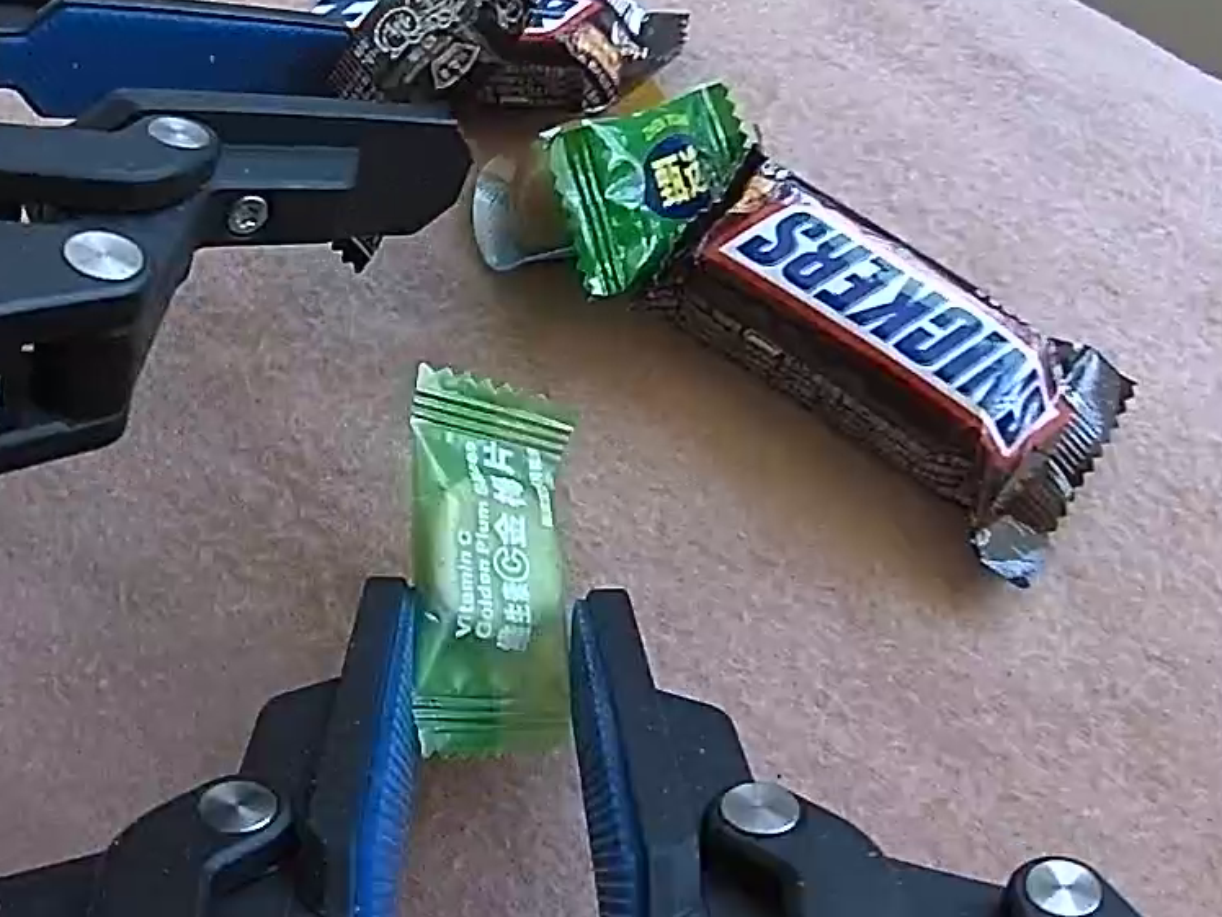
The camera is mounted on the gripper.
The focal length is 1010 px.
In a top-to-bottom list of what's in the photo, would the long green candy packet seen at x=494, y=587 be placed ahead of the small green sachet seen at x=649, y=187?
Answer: no
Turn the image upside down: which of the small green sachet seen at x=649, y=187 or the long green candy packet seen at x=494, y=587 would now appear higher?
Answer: the long green candy packet
